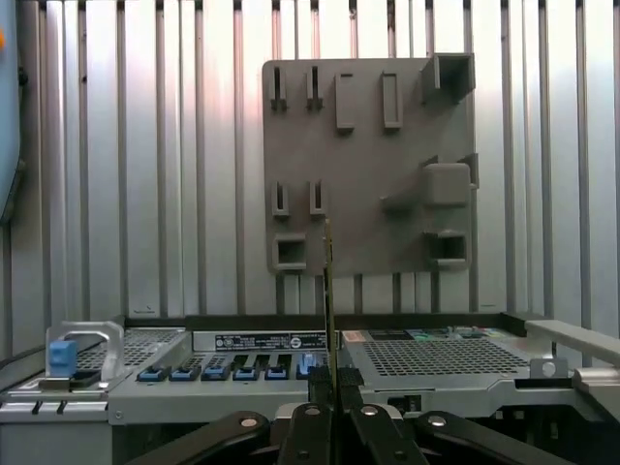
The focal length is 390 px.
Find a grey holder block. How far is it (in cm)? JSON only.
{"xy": [449, 73], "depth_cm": 37.3}
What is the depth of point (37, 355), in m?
0.25
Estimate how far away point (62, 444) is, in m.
0.22
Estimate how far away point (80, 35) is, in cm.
39.4
